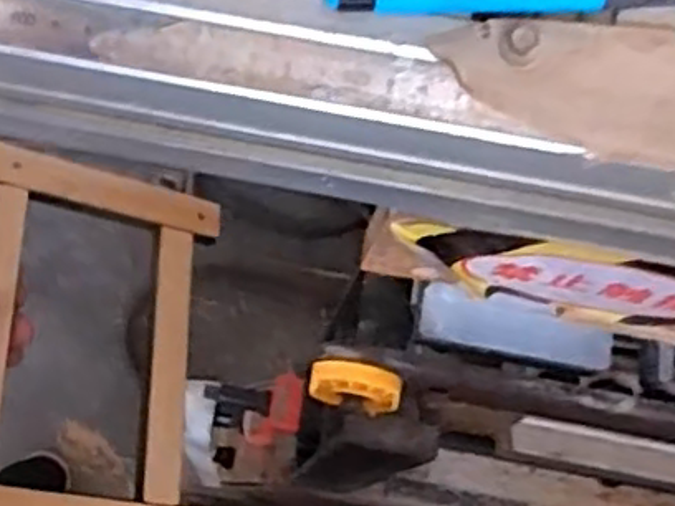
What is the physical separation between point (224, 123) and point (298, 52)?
0.04m

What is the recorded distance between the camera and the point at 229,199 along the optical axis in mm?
1634

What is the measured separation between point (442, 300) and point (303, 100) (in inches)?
10.45

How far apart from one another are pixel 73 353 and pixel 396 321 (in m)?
1.08

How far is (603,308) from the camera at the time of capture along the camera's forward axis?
16.76 inches

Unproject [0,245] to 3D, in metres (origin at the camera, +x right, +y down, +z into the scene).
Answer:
(-0.206, -0.004, 0.564)

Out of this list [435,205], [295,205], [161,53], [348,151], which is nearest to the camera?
[161,53]

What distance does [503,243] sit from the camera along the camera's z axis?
1.219ft

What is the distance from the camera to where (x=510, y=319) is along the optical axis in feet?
1.73

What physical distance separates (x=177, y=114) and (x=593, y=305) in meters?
0.21

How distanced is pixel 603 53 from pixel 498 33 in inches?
1.19

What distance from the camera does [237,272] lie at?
1.59m

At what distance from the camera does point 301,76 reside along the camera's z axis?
282mm

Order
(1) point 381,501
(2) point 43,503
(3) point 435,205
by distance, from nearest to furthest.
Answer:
(3) point 435,205 < (2) point 43,503 < (1) point 381,501

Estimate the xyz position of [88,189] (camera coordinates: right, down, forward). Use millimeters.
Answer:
(-166, -42, 619)

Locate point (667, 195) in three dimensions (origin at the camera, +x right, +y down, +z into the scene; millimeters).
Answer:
(101, -18, 313)

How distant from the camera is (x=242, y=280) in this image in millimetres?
1590

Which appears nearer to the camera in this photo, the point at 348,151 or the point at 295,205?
the point at 348,151

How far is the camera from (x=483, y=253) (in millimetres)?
386

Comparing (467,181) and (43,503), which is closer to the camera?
(467,181)

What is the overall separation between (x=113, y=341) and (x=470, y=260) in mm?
1230

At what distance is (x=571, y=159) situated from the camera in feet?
0.97

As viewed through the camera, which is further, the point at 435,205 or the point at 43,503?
the point at 43,503
